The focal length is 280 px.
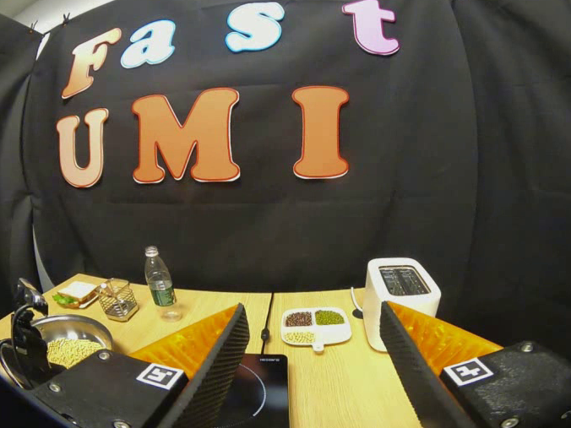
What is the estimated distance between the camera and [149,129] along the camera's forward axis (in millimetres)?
722

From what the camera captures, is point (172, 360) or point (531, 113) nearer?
point (172, 360)

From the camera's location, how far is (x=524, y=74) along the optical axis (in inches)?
18.68

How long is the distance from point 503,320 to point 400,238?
52.3cm

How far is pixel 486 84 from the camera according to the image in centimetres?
63.6

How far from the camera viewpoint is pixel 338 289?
84.5cm

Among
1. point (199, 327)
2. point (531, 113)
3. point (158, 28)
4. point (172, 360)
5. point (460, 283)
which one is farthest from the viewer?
point (460, 283)

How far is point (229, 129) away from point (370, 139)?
1.360ft

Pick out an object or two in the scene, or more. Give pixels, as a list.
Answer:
- pot (68, 344)
- cooktop (254, 411)

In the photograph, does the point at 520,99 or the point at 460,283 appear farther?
the point at 460,283

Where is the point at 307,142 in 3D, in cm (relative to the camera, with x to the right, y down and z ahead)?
(6.2, -23.0, 73.7)

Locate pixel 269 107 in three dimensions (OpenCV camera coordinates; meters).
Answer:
(-0.050, -0.342, 0.714)

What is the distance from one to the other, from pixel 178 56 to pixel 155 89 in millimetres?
138

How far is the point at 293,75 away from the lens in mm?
691

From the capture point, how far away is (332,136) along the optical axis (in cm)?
73.3

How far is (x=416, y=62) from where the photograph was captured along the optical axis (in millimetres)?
672

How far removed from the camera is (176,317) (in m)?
0.611

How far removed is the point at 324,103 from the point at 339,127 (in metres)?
0.093
